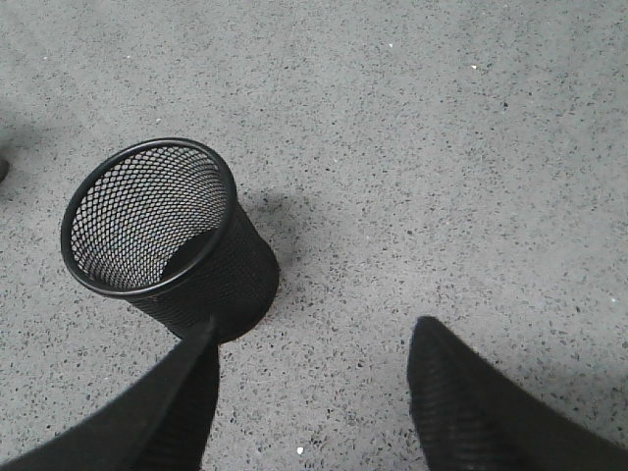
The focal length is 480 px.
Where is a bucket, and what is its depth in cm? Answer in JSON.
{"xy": [161, 235], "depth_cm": 31.1}
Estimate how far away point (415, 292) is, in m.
0.29
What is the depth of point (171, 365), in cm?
9.1
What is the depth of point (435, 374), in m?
0.10
